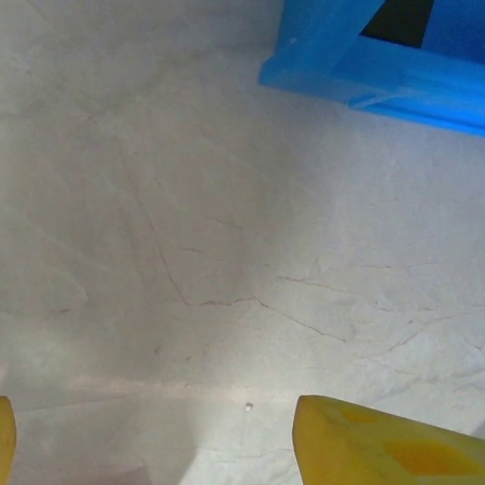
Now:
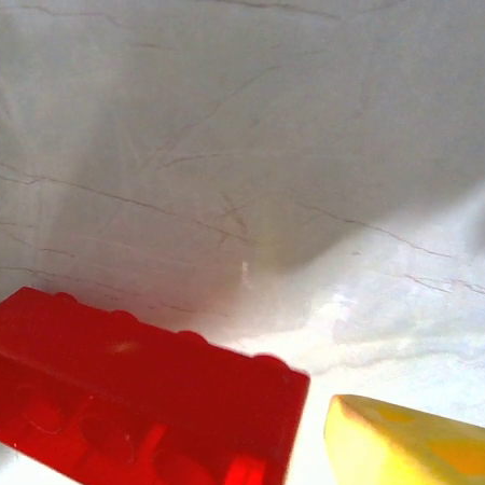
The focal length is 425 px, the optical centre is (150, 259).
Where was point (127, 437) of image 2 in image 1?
out of view
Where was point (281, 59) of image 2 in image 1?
[137, 408]
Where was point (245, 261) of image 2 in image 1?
[150, 475]
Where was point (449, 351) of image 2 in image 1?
out of view
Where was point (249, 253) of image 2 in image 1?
[151, 472]
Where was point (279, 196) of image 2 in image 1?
[154, 448]
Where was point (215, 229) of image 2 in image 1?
[133, 467]
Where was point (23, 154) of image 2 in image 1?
[51, 463]
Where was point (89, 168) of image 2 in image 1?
[78, 460]
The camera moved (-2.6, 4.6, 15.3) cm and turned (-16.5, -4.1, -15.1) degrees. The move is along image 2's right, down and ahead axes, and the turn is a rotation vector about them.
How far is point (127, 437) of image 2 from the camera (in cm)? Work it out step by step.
Match in image 1: out of view, so can't triangulate
Depth by eye ~ 7.5 cm
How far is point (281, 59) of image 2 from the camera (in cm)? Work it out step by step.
Match in image 1: (137, 408)
Lens distortion: small
Corrected for the turn = (137, 408) rotated by (16.5, 4.1, 15.1) degrees = (146, 277)
Parallax in y = 277 - 59 = 218 px
Pixels from centre = 277 - 259 = 18 px
Depth = (focal length * move down - pixels from centre * move ahead) / parallax = (425 * 4.6 - 18 * 15.3) / 218 = (1955 - 275.4) / 218 = 1679.6 / 218 = 7.7 cm
